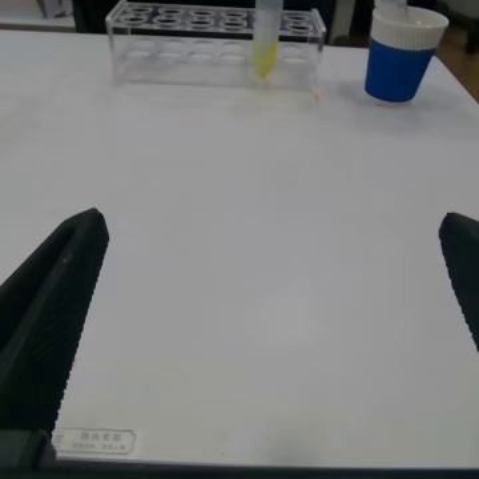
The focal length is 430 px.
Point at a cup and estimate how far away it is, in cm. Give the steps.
Position in the image: (406, 40)
Edge pixels: (370, 50), (430, 57)
Apparent span = √((430 - 370)² + (57 - 50)²) = 60 px
Physical span ≈ 6.4 cm
Depth = focal length · physical span / apparent span = 430 · 6.4 / 60 = 45.9 cm
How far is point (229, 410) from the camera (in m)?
0.227
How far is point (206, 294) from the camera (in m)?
0.284
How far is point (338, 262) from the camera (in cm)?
31.1
